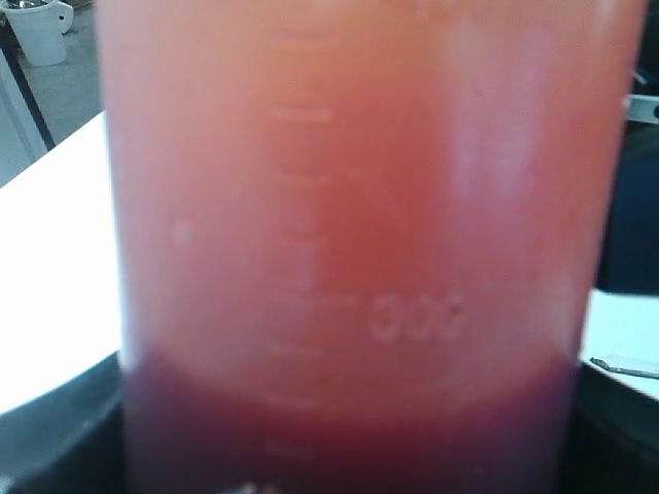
Prompt: How far from the camera would you say the bottle at <350, 206> is? Round it. Don't use digits.
Response: Six centimetres

Prompt: Give me the range from the camera to point <23, 308>. Round it. Don't use digits.
Response: Forty-five centimetres

Prompt: Which is the far one, point <410, 168> or point <19, 307>?
Response: Point <19, 307>

Prompt: the depth at point <82, 243>? Round it. Don't use digits.
Response: Fifty-two centimetres

Prompt: What distance is point <227, 235> from the camera at? Round it. Don't use digits.
Response: Six centimetres

Prompt: Need depth of point <472, 186> from the camera. Round it. Don't use digits.
Response: Six centimetres

Prompt: Find the distance between point <249, 266> and the camera. Round it. Don't use digits.
Response: Six centimetres

Prompt: how far is the bottle at <350, 206> from point <82, 243> in real life
Round it. Don't use digits.
Response: Fifty-two centimetres

